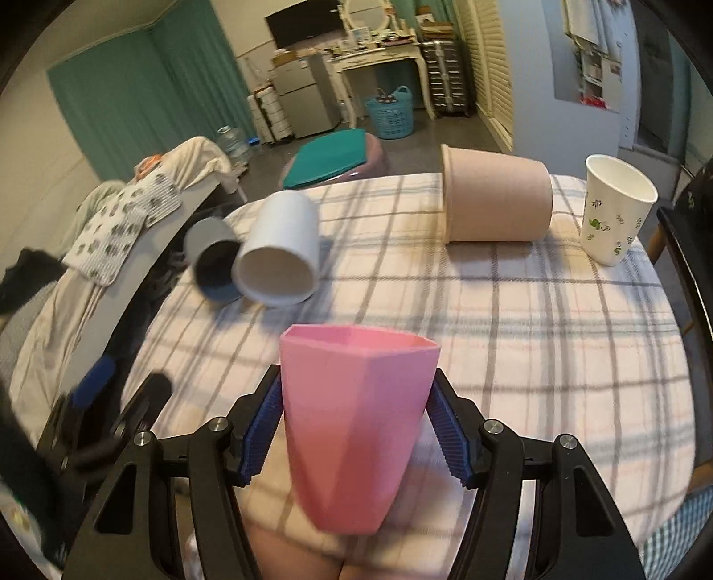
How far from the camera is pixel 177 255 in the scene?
1.309 meters

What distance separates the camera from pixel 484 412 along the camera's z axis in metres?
0.145

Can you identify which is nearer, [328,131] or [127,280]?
[127,280]

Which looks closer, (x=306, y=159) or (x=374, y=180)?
(x=374, y=180)

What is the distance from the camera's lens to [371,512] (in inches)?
3.88

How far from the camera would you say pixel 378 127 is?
66.97 inches

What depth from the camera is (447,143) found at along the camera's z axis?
5.000 ft

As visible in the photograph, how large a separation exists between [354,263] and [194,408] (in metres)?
0.203

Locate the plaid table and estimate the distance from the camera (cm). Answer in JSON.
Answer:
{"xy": [513, 329], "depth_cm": 17.2}

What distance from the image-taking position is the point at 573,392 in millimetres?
129

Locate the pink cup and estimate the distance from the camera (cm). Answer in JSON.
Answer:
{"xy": [356, 424], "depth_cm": 8.9}

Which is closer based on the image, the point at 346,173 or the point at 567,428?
the point at 567,428

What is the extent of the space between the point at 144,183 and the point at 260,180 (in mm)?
1054

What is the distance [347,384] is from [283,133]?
2886 millimetres

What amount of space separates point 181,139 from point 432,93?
9.495ft

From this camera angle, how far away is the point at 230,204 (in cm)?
166.9

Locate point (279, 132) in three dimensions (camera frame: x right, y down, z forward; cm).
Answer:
(-77.4, -167.0, 230.7)

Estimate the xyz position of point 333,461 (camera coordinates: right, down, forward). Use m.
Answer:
(-0.009, 0.062, 0.093)

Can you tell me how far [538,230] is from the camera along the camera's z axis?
18.1 cm
